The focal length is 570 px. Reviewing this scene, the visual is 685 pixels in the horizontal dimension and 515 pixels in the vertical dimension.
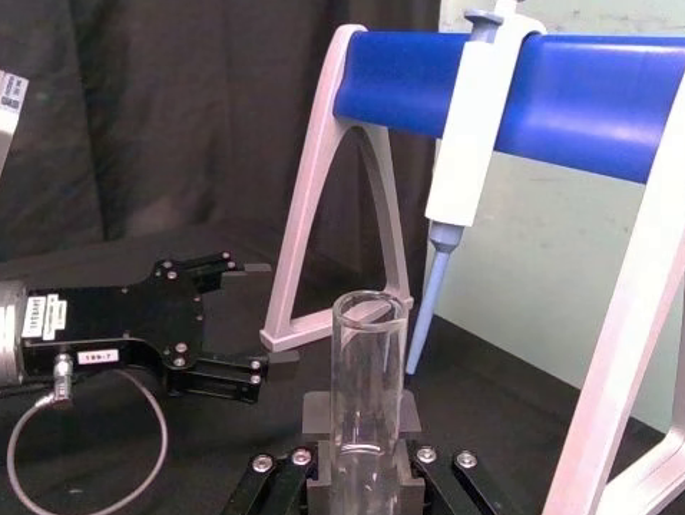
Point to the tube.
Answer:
[369, 370]

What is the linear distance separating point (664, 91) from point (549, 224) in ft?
1.883

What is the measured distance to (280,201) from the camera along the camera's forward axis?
0.841 metres

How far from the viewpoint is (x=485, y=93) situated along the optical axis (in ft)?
1.011

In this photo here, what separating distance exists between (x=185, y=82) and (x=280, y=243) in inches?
9.57

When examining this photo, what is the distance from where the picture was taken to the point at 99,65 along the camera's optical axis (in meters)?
0.642

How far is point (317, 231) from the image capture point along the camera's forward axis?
0.925 m

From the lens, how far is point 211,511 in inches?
13.74

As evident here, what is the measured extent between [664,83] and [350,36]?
0.251 meters

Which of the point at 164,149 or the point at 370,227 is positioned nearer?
the point at 164,149

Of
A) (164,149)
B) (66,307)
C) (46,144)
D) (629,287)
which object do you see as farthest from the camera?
(164,149)

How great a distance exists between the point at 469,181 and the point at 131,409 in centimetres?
29.8

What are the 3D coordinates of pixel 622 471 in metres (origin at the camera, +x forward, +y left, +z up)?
(0.395, -0.188, -0.144)

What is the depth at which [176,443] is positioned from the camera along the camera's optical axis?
15.65 inches

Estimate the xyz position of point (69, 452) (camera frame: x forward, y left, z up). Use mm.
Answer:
(380, 186, -132)

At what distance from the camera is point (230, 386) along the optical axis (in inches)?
12.64

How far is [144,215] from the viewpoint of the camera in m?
0.747

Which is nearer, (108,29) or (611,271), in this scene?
(108,29)
